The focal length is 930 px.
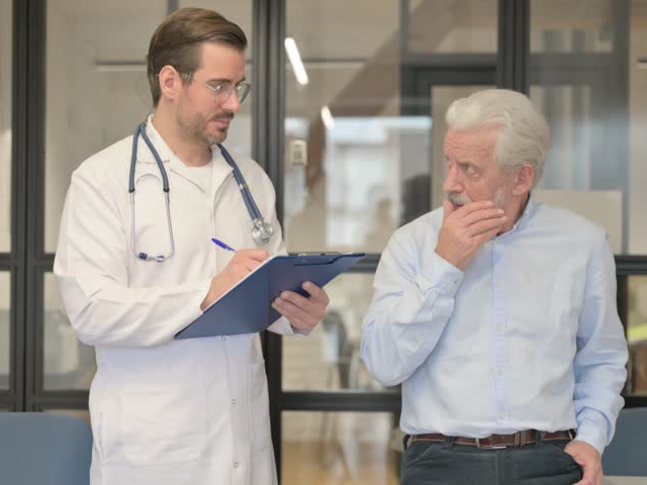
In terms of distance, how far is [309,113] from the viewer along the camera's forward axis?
3482 millimetres

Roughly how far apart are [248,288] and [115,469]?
2.16 feet

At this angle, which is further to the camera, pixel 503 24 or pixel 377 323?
pixel 503 24

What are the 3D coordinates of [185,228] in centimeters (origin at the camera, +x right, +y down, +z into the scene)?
(-36, -4, 244)

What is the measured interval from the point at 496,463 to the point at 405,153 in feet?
5.09

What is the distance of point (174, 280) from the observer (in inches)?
95.1

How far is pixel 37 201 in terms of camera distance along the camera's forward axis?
3.51m

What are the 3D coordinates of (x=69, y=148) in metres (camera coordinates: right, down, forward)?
(-0.97, -0.36, 3.51)

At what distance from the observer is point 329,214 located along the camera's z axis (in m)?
3.47

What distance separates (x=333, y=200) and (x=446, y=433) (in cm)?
142

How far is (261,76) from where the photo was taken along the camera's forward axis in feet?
11.3

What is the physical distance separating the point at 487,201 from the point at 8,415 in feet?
5.41

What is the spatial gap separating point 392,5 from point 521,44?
0.50 metres

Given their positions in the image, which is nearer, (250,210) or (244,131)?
(250,210)

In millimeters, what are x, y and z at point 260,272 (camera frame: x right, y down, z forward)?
(-138, 65, 2025)

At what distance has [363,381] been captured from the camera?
3496mm

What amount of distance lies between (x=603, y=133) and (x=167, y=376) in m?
1.95

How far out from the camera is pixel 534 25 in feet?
11.4

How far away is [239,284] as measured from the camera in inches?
80.0

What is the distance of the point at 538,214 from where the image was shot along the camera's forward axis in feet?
7.87
